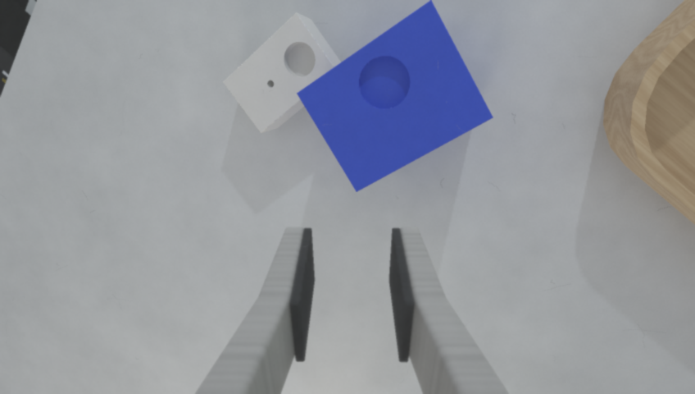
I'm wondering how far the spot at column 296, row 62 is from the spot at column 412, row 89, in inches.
3.9
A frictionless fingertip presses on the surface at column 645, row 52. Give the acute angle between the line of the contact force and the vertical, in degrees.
90
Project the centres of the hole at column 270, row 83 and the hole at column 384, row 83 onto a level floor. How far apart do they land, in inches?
3.2
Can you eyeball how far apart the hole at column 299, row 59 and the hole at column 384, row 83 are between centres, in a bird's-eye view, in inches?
2.5
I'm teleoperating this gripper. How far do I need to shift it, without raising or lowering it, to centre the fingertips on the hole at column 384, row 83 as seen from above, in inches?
1.9
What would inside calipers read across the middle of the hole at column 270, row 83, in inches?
0.2
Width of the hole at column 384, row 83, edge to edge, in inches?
1.0
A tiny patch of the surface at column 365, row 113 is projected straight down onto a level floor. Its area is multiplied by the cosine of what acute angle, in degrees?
0
